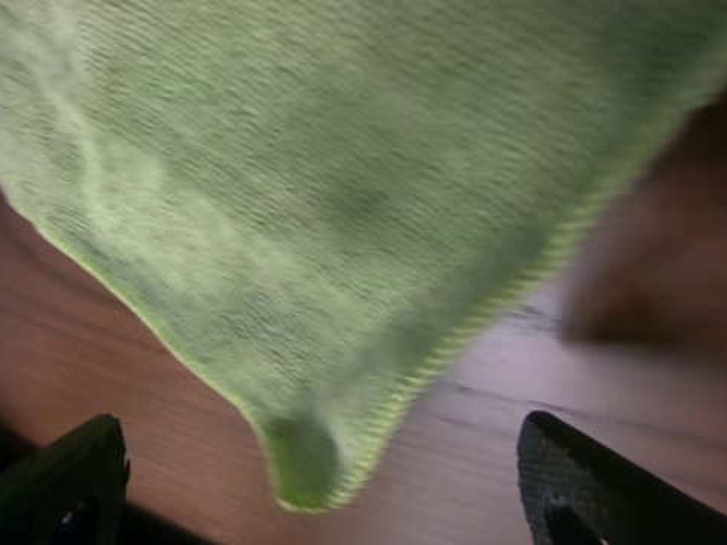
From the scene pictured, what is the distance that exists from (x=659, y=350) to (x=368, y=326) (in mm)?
63

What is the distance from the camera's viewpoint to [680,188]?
0.09m

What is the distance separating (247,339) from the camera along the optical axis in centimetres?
15.3

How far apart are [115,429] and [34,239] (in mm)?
137

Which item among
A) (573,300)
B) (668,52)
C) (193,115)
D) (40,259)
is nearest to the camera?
(668,52)

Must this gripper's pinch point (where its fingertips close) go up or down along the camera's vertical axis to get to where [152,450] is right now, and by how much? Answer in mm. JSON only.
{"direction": "down", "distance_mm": 47}

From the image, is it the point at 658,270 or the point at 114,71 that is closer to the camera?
the point at 658,270

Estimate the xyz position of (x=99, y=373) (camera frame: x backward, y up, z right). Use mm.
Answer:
(-208, -45, -118)

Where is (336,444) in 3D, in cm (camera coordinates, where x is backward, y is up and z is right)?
(-14.6, -5.1, -0.8)

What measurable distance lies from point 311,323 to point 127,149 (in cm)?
7.6

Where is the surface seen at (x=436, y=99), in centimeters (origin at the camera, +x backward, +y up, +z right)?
(-9.8, 3.4, 1.4)

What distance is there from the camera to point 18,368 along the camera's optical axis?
0.813 feet

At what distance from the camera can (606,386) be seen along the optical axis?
109 millimetres

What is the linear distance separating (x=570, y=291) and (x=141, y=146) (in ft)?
0.39

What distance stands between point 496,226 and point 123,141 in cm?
10.9

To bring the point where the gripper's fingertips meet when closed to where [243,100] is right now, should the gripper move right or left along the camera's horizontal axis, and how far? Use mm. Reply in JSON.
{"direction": "left", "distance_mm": 20}

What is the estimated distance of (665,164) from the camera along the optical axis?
0.09 metres

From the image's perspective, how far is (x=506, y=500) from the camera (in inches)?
5.28

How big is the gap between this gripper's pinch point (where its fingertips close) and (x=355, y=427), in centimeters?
4.6

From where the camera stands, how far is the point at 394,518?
157 millimetres

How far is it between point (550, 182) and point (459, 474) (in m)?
0.08

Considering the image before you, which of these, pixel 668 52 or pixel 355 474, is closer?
pixel 668 52

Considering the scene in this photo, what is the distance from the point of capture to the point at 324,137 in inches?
4.42

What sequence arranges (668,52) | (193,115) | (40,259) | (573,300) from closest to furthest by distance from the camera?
1. (668,52)
2. (573,300)
3. (193,115)
4. (40,259)

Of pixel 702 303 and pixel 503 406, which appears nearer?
pixel 702 303

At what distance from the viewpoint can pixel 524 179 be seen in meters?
0.10

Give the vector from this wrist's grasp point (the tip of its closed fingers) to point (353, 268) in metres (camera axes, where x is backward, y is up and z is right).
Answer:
(-0.030, 0.035, 0.007)
